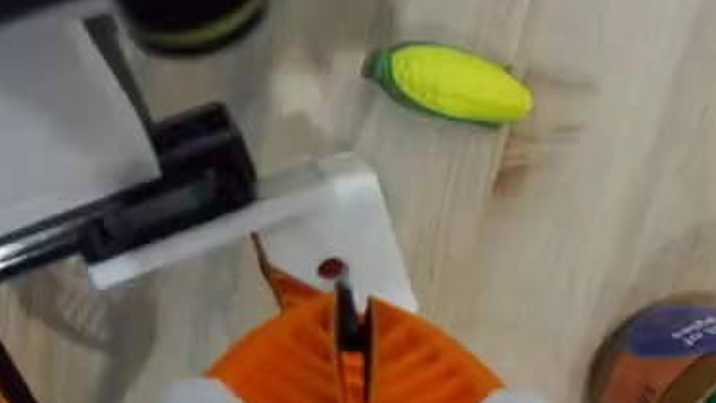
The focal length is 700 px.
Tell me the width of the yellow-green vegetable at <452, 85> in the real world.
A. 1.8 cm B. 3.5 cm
B
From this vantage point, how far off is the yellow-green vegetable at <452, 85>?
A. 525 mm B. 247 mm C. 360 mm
C
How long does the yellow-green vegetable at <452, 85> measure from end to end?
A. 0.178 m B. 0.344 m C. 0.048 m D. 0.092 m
D
